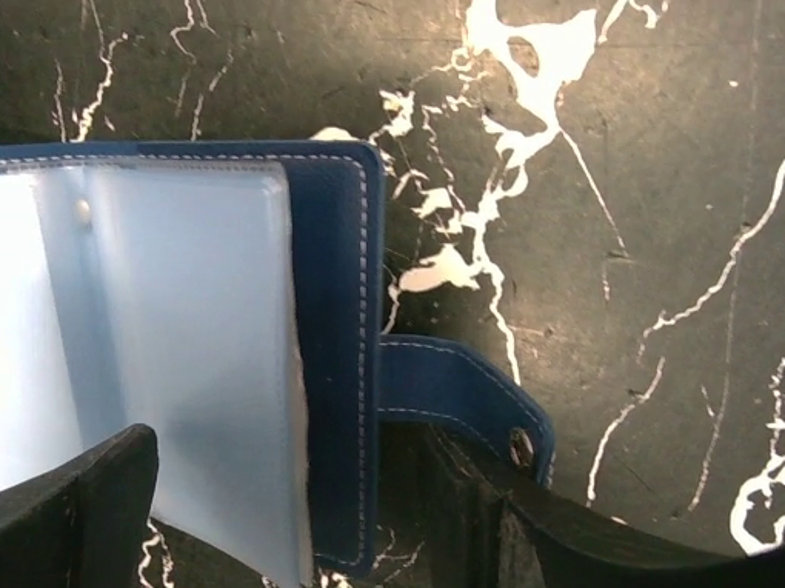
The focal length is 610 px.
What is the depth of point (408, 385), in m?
0.143
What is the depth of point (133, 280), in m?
0.137
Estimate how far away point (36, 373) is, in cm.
14.5
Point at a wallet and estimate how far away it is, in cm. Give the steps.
Pixel: (68, 293)
Opposite edges: (189, 142), (189, 531)
Size in the image = 531 - 142 = 389 px
Real size ≈ 9.7 cm
Distance = focal length × real size / size in the image = 610 × 9.7 / 389 = 15.2 cm
